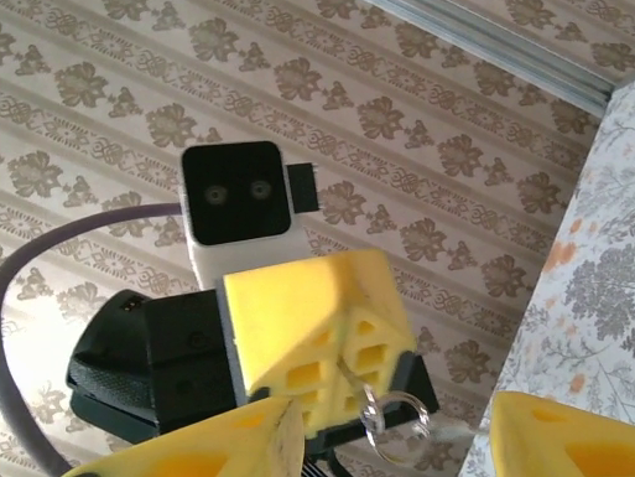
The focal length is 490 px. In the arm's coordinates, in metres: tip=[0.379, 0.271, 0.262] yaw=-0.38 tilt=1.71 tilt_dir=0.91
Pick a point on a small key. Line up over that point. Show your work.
Small key: at (353, 378)
Spot straight below the gripper: right of the image
Gap right in the image ≈ -0.015 m
Gap up in the image ≈ 0.043 m
Image right, in the arm's axes = (cos(yaw), sin(yaw)) = (cos(-0.38), sin(-0.38)) = (0.929, -0.371)
Image up, in the arm's axes = (-sin(yaw), cos(yaw)) = (0.371, 0.929)
Move = gap right × image right + gap up × image up = -0.015 × (0.929, -0.371) + 0.043 × (0.371, 0.929) = (0.002, 0.046) m
New position = tip + move = (0.379, 0.271) + (0.002, 0.046) = (0.381, 0.317) m
Length of the move = √(0.002² + 0.046²) = 0.046 m
Lined up to begin with (within 0.02 m)? 0.046 ≥ 0.02, so no
